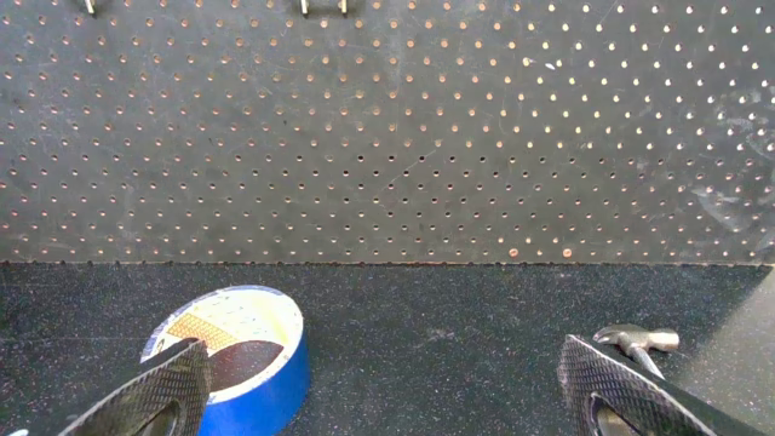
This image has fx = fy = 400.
The gap between the jaw tips and the tape roll at column 230, row 351 is about 227 mm.
